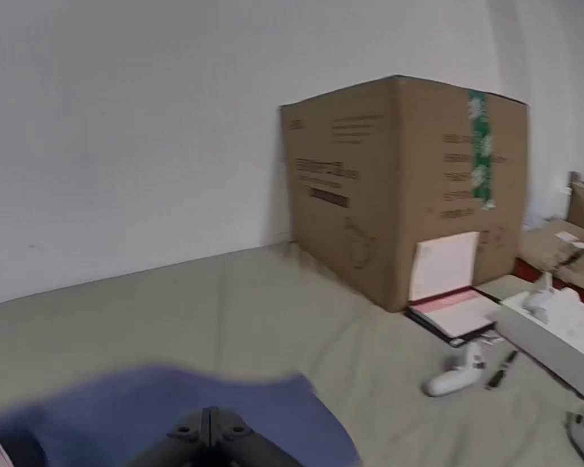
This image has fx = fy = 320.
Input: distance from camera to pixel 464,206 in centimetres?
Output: 70.1 cm
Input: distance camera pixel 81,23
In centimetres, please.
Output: 75.6 cm
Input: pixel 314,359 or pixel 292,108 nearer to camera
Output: pixel 314,359
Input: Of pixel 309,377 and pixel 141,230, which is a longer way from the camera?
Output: pixel 141,230
